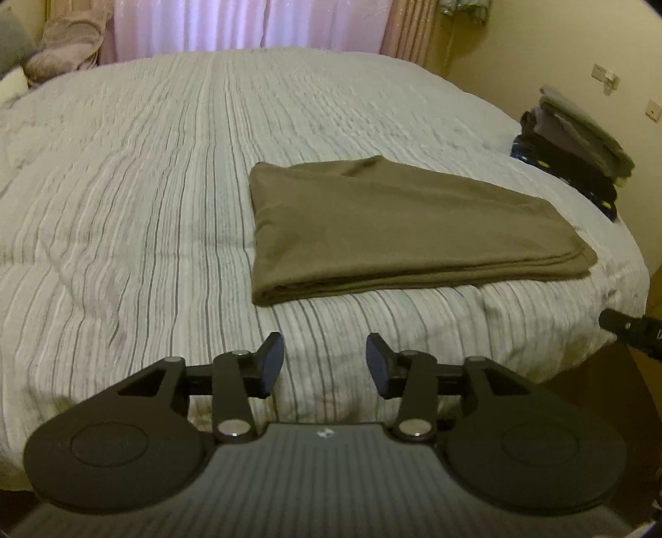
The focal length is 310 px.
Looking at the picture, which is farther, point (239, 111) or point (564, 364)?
point (239, 111)

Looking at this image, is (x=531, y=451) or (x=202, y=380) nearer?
(x=531, y=451)

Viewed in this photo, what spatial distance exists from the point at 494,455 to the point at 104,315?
9.62 inches

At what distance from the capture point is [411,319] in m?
0.217

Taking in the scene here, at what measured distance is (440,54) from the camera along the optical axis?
70.11 inches

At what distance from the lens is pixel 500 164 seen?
55.2 centimetres

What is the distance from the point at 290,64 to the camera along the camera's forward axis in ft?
2.930

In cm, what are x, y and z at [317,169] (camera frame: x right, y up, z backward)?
(-1.1, 11.6, -35.3)

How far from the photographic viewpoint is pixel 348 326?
0.205 meters

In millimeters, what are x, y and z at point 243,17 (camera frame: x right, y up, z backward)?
(-491, 1476, -1318)

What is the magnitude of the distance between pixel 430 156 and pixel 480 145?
0.843ft

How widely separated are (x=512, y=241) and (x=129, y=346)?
38.7cm

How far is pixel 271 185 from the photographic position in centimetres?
29.9

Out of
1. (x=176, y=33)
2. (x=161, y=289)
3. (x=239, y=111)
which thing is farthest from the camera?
(x=176, y=33)

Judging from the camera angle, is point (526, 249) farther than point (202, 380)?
Yes

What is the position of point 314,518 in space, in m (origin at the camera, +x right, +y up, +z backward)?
(-0.002, -0.041, -0.037)

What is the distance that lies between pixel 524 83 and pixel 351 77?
1.399m

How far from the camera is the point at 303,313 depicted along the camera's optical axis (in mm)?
208

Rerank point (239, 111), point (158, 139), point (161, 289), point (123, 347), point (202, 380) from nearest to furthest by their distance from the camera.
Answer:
point (202, 380)
point (123, 347)
point (161, 289)
point (158, 139)
point (239, 111)

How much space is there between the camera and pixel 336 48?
63.89 inches

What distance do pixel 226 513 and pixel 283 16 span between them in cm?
207.9

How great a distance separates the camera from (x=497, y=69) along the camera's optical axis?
5.010 ft
